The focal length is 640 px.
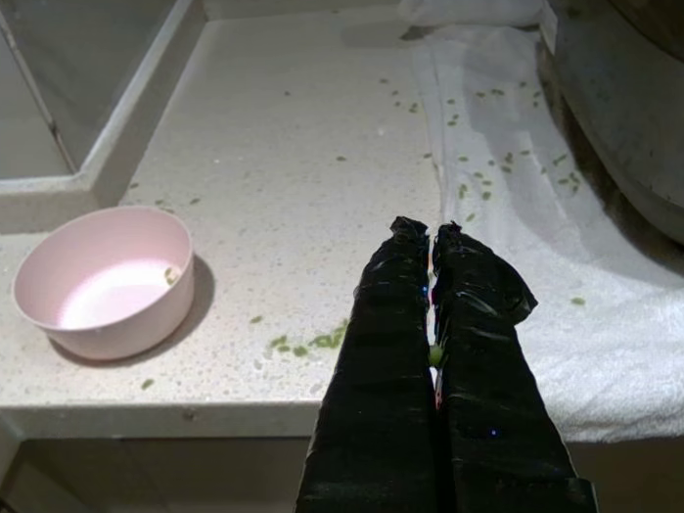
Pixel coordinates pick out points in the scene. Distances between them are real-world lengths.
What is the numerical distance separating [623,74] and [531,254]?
0.130m

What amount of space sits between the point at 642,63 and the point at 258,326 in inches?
11.36

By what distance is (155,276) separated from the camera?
1.611 ft

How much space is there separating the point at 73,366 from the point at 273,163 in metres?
0.252

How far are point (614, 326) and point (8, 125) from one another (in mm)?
457

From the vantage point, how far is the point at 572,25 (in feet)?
1.518

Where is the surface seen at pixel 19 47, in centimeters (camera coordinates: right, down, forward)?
(-22.4, -14.4, 46.2)

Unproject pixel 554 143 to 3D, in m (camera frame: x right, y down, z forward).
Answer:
(0.183, -0.096, 0.551)

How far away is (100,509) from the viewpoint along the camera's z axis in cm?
52.1

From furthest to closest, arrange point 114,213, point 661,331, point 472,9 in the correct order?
point 472,9, point 114,213, point 661,331

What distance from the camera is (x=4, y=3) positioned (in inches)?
17.70

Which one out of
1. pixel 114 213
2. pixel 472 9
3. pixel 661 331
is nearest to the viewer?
pixel 661 331

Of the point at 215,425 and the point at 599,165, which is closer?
the point at 215,425

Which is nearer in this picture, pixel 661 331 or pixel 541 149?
pixel 661 331

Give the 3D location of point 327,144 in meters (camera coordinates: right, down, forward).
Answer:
(-0.013, -0.101, 0.600)

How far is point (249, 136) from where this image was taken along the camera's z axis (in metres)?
0.624

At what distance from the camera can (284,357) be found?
0.416 meters

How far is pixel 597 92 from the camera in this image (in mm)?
437

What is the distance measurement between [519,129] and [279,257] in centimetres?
24.8

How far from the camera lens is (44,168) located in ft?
1.713

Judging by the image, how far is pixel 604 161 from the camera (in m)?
0.445

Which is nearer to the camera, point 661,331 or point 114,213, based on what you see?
point 661,331

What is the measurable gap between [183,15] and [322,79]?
0.208 metres
